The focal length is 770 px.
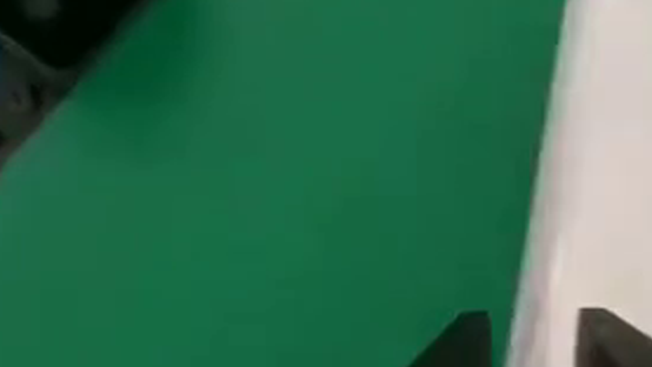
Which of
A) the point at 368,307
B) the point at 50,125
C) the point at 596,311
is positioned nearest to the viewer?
the point at 596,311

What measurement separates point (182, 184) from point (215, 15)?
42 mm

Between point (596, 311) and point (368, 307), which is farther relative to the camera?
point (368, 307)

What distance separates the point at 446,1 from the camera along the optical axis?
0.179 m

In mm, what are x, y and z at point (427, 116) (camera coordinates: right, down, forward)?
(23, -15, 171)

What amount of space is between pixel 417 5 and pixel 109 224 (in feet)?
0.282

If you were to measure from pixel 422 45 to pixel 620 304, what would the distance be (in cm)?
7.3

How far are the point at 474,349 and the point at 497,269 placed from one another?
7.2 cm

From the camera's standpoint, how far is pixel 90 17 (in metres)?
0.186

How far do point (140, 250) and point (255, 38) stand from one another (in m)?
0.055

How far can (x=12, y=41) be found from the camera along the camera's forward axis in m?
0.175

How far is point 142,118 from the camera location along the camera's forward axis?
187mm

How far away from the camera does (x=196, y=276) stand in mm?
173

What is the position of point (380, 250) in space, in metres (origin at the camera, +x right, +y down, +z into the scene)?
(0.012, 0.014, 0.165)

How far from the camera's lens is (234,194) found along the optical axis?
0.176 meters

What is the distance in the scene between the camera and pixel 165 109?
0.187 m

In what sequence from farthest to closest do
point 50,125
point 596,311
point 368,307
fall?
point 50,125 → point 368,307 → point 596,311

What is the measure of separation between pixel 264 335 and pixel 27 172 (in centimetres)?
7.0

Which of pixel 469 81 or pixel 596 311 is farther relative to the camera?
pixel 469 81

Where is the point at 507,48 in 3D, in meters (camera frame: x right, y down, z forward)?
(0.041, -0.031, 0.172)

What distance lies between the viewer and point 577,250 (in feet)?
0.502

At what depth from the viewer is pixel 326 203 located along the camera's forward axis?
6.72 inches

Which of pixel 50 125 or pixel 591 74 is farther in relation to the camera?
pixel 50 125
